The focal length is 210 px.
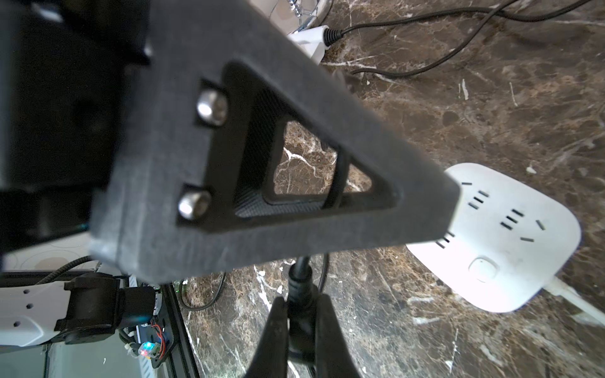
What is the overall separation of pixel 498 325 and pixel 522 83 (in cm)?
21.8

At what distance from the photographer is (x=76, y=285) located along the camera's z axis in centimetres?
31.1

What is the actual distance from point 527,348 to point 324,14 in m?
0.497

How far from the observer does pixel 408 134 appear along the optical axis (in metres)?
0.260

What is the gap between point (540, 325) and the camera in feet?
0.543

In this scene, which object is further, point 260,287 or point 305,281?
point 260,287

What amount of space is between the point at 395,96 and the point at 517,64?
4.65 inches

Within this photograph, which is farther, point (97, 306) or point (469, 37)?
point (97, 306)

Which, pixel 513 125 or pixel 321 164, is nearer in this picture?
pixel 513 125

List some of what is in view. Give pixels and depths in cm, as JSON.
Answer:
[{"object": "socket block", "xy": [510, 229], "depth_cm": 16.8}, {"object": "black plug", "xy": [299, 283], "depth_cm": 8.4}]

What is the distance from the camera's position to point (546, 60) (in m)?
0.209

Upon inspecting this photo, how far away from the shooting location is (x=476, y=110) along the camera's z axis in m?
0.229

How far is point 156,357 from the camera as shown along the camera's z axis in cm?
36.4

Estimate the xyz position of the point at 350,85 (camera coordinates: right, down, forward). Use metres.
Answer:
(0.076, -0.148, 0.326)

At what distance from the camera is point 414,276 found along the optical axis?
21.6 cm

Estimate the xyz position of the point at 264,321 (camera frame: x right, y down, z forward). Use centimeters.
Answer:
(-5.1, 17.2, 29.1)

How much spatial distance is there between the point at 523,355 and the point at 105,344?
73.0 centimetres

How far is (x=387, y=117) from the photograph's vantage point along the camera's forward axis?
280 mm
